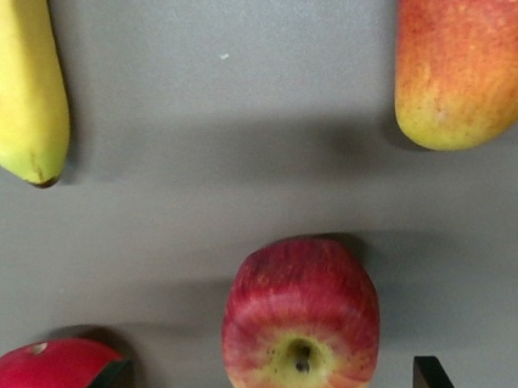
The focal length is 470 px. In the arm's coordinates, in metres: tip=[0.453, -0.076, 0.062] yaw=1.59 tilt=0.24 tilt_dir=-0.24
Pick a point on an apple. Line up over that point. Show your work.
Apple: at (299, 327)
Going straight down, the gripper lands at: (281, 343)
Offset right in the image ~ 0.007 m
Offset up in the image ~ 0.007 m
Image right, in the arm's axes = (cos(yaw), sin(yaw)) = (cos(1.59), sin(1.59)) = (-0.019, 1.000)
Image up, in the arm's axes = (-sin(yaw), cos(yaw)) = (-1.000, -0.019)
Move = offset right * image right + offset up * image up = 0.007 * (-0.019, 1.000) + 0.007 * (-1.000, -0.019) = (-0.007, 0.007) m
Target = tip + move = (0.453, -0.076) + (-0.007, 0.007) = (0.446, -0.069) m
Distance to move = sqrt((-0.007)**2 + 0.007**2) = 0.010 m
Lined up before moving (within 0.02 m)? 0.010 < 0.02, so yes
